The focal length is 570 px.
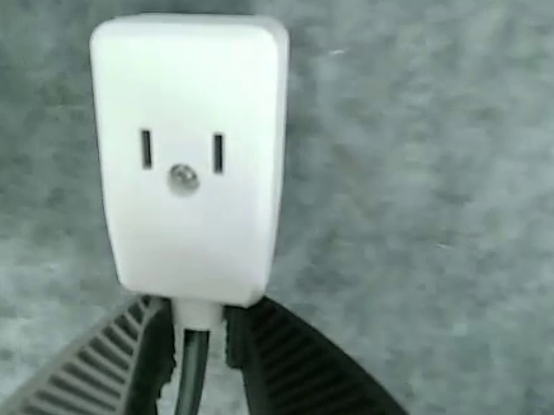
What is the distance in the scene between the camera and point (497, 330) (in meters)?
0.160

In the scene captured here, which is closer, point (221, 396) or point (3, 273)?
point (3, 273)

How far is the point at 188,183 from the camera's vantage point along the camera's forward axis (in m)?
0.095

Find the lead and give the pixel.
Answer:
(186, 406)

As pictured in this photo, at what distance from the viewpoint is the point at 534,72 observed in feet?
0.422

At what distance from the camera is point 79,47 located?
112 mm

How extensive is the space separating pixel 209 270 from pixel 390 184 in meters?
0.054

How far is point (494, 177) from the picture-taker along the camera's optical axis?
13.9 cm

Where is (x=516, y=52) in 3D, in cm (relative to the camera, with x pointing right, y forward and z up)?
(5.1, 12.6, 3.3)

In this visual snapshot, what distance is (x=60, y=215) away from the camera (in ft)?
0.416

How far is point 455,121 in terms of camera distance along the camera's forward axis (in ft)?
0.430

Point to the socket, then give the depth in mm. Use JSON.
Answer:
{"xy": [189, 151], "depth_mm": 93}

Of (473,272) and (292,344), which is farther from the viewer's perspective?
(473,272)

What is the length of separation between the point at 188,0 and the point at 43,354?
0.094 meters

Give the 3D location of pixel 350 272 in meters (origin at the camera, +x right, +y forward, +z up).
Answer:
(0.018, 0.145, -0.016)

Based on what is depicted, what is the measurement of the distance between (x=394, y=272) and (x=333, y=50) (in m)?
0.059

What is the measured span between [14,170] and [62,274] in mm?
28

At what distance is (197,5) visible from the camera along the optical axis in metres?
0.112

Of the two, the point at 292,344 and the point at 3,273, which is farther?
the point at 3,273
